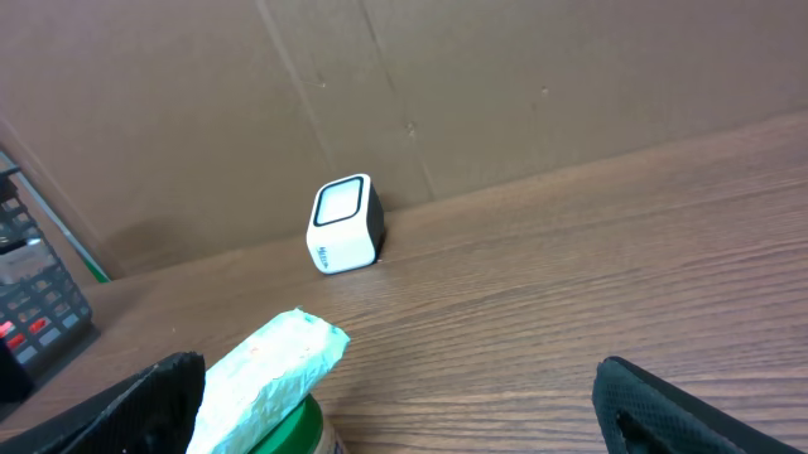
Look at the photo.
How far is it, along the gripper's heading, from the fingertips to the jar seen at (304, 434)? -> 0.090 metres more.
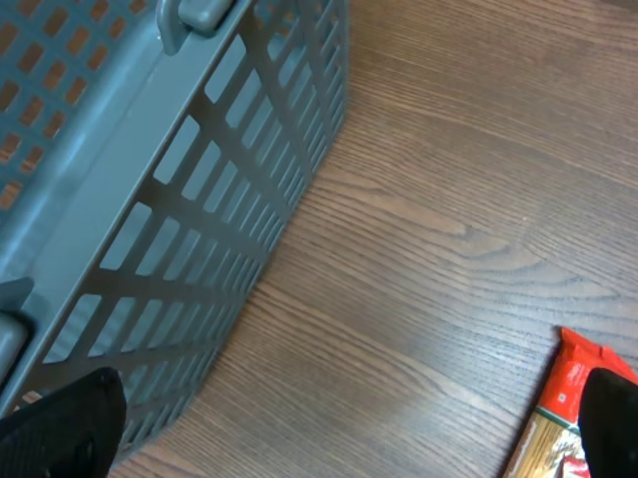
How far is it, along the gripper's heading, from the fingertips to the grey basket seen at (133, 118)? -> 0.050 metres more.
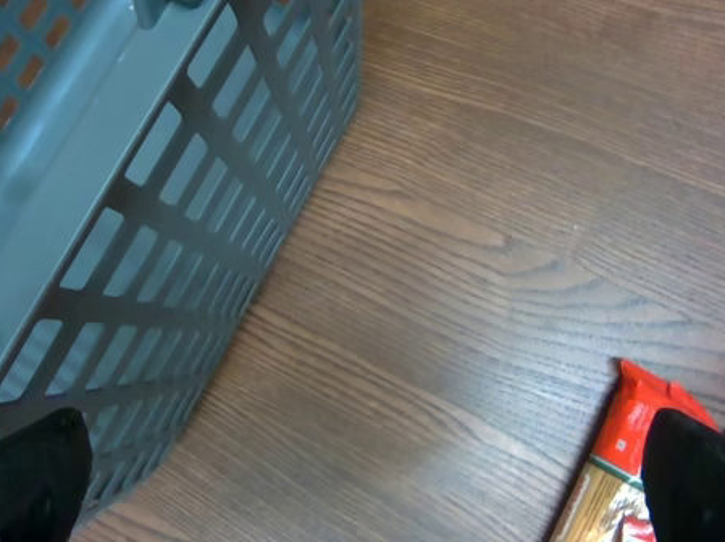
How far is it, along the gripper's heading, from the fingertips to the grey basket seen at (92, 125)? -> 0.067 metres more.
